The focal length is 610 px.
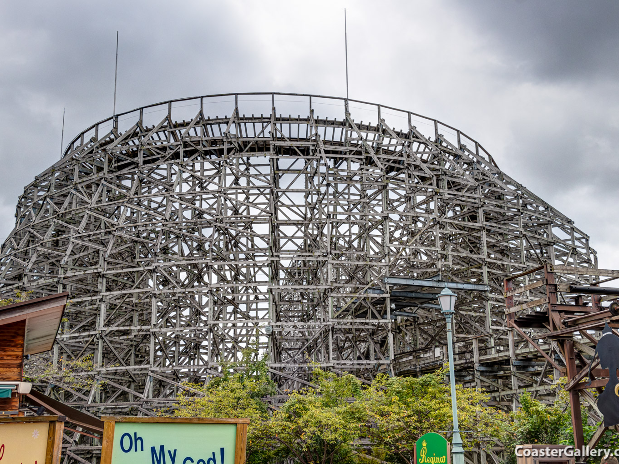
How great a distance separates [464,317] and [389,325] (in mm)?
4925

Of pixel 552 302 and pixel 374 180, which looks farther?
pixel 374 180

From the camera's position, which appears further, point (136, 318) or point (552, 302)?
point (136, 318)

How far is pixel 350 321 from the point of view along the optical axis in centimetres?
2799

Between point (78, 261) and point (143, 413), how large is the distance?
12971 mm

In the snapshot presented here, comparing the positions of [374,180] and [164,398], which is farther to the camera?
[374,180]

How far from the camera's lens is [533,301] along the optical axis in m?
15.7

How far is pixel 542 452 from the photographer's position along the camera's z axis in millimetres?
12664

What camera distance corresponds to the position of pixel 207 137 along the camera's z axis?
35099 millimetres

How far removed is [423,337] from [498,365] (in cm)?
891

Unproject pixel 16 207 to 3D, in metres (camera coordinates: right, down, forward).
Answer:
(-19.99, -1.66, 41.19)

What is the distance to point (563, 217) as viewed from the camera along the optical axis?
37.1 metres

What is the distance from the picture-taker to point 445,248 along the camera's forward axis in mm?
33246

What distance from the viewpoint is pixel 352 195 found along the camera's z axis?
36358 mm

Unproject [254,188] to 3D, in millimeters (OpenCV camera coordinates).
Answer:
(-2867, -2277, 31474)

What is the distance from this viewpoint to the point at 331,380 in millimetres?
22625

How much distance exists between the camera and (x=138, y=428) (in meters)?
5.89

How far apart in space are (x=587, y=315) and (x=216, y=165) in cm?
2419

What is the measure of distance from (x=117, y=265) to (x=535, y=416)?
959 inches

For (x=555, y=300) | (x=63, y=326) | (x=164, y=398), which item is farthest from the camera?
(x=63, y=326)

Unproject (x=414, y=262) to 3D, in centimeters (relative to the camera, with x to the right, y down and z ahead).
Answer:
(587, 172, 3410)

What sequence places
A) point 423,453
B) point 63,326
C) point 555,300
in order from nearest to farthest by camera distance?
point 423,453 < point 555,300 < point 63,326

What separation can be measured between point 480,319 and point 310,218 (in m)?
11.8
